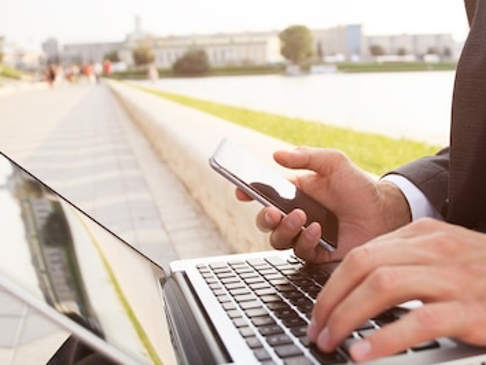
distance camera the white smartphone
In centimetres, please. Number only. 65.6
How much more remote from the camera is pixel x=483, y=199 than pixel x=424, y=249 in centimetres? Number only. 13.5
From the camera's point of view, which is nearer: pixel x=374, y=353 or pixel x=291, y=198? pixel x=374, y=353
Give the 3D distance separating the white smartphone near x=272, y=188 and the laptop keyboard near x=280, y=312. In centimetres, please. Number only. 12.9
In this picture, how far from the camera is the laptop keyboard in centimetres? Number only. 55.9
